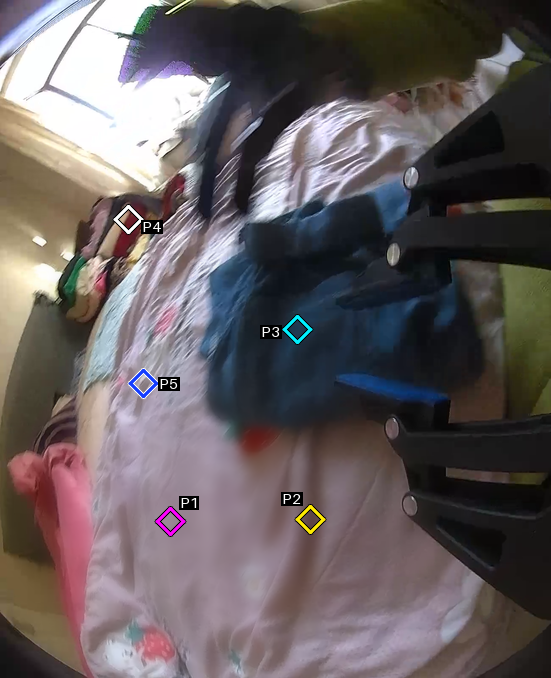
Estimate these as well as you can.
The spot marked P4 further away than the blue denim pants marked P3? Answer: yep
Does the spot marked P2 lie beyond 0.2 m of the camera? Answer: nope
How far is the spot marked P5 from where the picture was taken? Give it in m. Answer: 0.388
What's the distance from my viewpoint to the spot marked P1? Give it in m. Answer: 0.231
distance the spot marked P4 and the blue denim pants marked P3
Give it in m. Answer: 1.992
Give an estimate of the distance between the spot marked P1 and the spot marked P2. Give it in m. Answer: 0.198
